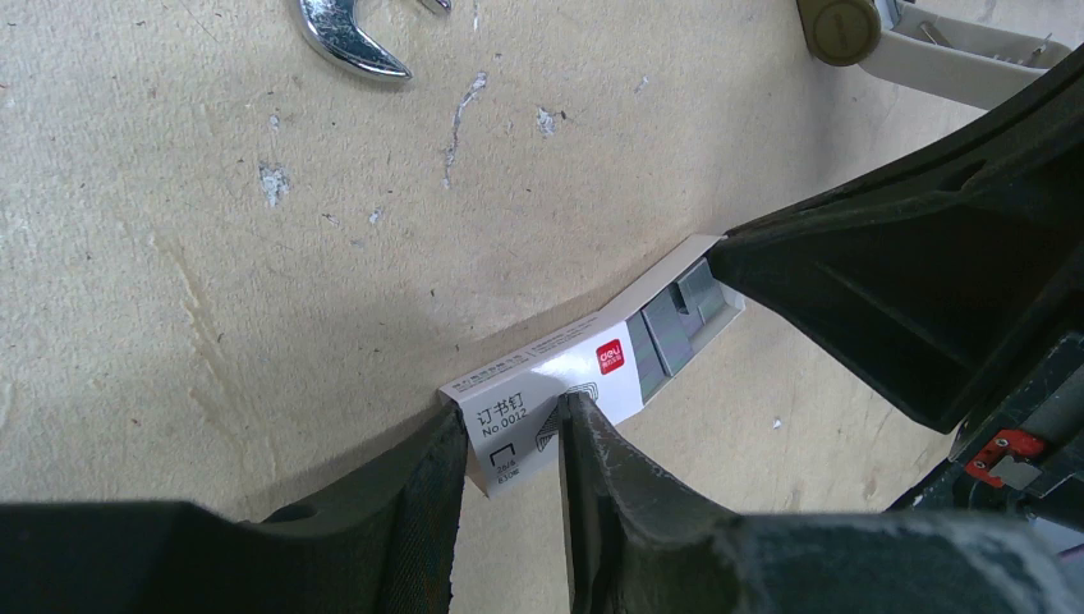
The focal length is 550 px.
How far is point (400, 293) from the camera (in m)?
0.14
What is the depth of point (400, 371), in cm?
14.0
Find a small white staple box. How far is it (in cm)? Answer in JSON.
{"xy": [564, 371], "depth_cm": 14.7}
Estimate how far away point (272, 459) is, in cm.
12.6
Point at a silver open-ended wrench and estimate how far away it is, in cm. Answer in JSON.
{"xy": [347, 32], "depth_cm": 11.5}
